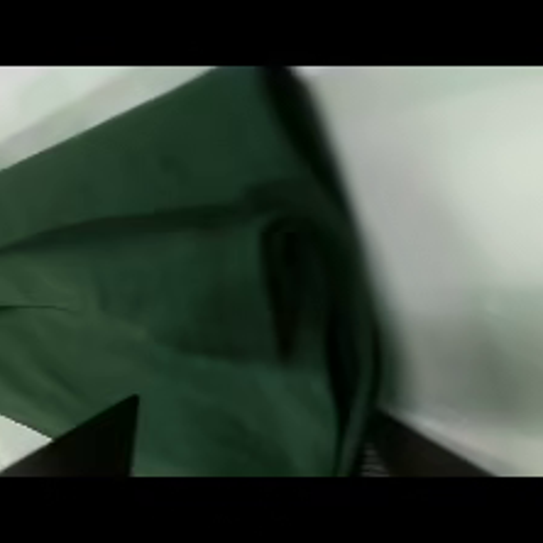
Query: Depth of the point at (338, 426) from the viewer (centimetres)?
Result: Approximately 18.8 cm
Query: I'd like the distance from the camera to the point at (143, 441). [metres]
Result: Approximately 0.277 m
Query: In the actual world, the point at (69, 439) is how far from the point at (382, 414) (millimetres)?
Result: Approximately 94 mm
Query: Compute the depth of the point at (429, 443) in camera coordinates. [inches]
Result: Approximately 5.9 in
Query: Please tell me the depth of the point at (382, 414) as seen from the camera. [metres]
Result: Approximately 0.176 m
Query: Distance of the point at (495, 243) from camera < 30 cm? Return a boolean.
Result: True
